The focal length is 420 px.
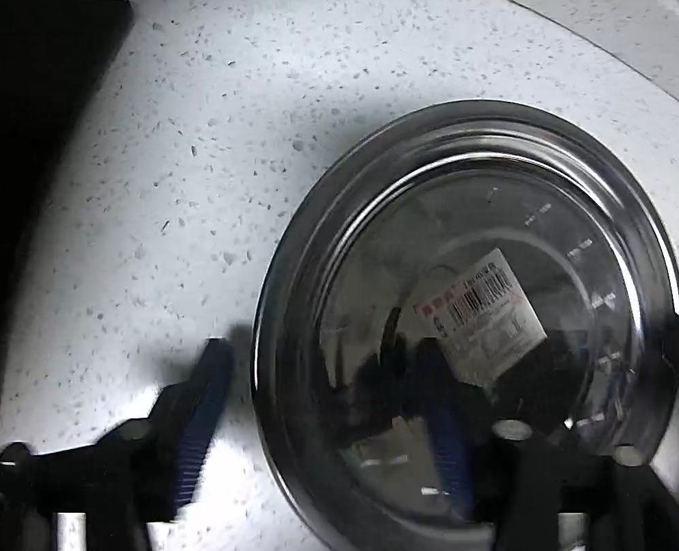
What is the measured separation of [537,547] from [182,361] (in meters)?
0.121

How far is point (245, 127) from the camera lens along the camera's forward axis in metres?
0.149

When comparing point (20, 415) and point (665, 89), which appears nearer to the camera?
point (20, 415)

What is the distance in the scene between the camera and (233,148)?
14.7 cm

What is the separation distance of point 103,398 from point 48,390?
24 mm

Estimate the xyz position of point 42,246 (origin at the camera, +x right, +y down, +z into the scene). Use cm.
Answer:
(-11.1, -0.9, 13.1)

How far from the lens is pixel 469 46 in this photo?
17.0cm

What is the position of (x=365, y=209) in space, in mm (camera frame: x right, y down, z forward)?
(8, -20, 130)

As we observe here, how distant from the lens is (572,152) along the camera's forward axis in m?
0.135

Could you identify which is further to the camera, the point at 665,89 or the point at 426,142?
the point at 665,89

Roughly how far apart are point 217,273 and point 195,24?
0.355 ft

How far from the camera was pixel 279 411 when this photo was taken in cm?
12.0

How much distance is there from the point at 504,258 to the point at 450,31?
11.1 cm

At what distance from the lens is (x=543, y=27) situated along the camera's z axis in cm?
17.8

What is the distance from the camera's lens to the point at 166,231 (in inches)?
5.50

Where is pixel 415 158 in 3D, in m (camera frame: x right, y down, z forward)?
(0.025, -0.037, 0.132)

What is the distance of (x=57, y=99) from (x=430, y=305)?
15.9 centimetres

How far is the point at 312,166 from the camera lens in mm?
151

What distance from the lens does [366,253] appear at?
133 millimetres

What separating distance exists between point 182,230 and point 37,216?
60mm

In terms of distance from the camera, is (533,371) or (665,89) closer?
(533,371)
